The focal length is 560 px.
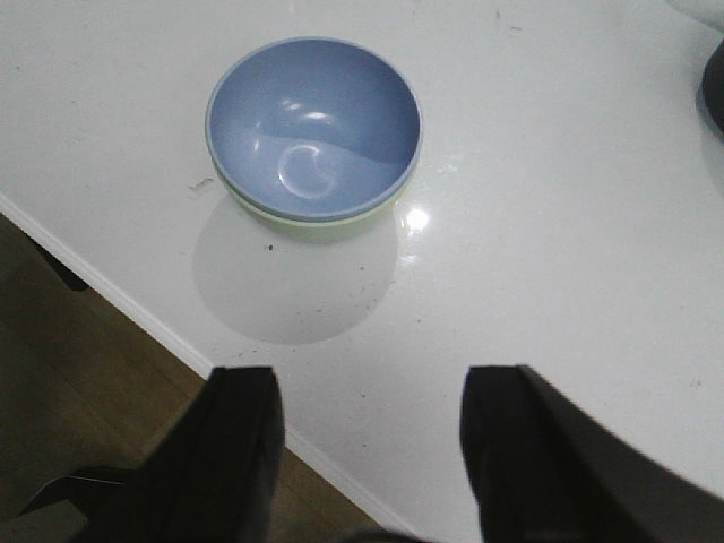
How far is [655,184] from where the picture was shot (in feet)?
1.396

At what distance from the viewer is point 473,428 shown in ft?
0.338

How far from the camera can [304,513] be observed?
3.134ft

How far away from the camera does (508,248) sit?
39.3 cm

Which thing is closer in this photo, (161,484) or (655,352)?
(161,484)

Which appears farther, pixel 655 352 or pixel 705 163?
pixel 705 163

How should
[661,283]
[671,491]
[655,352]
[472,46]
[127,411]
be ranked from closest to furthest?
[671,491] → [655,352] → [661,283] → [472,46] → [127,411]

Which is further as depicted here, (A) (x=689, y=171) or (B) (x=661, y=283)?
(A) (x=689, y=171)

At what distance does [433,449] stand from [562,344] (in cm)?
11.0

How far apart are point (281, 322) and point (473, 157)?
7.72 inches

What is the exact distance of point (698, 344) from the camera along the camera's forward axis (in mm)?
365

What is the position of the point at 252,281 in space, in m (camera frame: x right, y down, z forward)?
(-0.071, 0.015, 0.373)

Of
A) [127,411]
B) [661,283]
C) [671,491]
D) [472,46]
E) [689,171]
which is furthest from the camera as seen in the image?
[127,411]

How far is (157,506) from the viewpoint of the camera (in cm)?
7.6

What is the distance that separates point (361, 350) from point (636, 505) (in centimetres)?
28.6

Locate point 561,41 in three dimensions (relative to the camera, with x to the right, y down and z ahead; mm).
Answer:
(180, -192, 498)

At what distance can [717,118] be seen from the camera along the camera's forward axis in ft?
1.486

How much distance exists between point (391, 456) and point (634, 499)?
0.266 metres

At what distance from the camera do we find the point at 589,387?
0.348 m

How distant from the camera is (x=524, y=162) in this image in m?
0.430

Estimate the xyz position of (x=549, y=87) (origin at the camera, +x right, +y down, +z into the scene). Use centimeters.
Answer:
(16.0, -14.3, 47.0)

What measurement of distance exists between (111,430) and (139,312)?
0.763 metres

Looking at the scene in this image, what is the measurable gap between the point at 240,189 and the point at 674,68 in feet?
1.308
